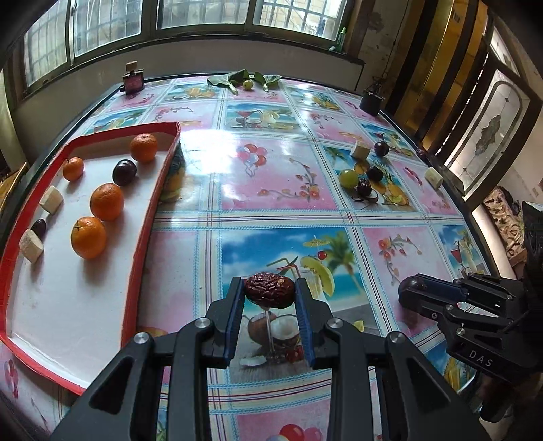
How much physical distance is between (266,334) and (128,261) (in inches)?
5.01

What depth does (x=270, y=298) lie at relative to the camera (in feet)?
0.38

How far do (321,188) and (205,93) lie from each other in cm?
35.5

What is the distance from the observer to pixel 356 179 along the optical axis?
0.778ft

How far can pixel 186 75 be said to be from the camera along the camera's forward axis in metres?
0.45

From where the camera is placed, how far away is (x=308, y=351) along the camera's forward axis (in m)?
0.07

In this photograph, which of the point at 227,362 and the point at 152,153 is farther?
the point at 152,153

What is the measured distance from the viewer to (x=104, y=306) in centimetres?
12.1

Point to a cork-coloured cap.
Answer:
[131,65]

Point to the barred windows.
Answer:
[203, 13]

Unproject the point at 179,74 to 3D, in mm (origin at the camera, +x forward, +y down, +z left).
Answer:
(460, -468, 271)

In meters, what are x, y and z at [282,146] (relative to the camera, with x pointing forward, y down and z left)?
(0.277, -0.116, -0.018)

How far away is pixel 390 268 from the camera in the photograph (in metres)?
0.19

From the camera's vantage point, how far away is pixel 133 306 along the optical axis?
0.375 ft

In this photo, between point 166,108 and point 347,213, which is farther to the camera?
point 166,108

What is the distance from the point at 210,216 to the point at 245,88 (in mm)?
389

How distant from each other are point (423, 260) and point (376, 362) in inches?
8.03

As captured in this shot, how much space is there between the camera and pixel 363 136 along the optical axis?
358 mm

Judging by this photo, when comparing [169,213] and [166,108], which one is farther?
[166,108]
